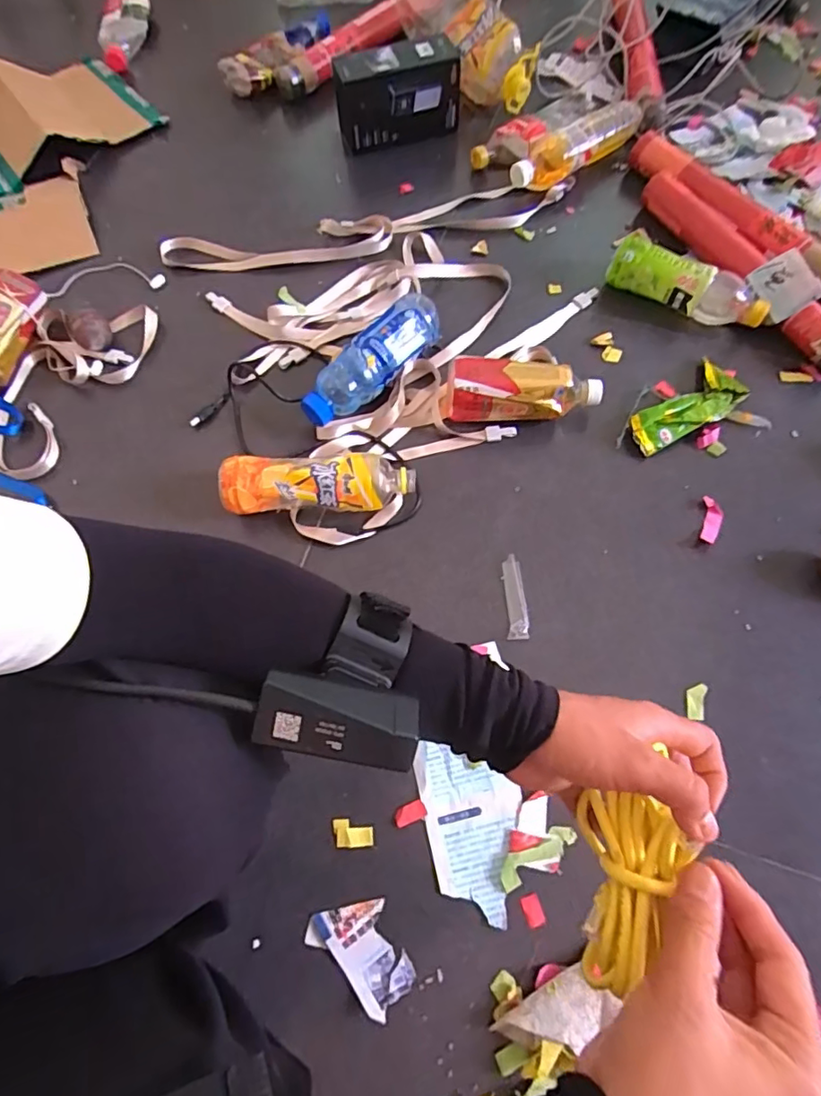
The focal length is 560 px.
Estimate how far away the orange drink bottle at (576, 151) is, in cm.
84.4
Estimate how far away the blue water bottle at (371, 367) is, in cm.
69.5
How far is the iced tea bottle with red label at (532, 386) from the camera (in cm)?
67.4
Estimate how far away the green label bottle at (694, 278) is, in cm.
72.1
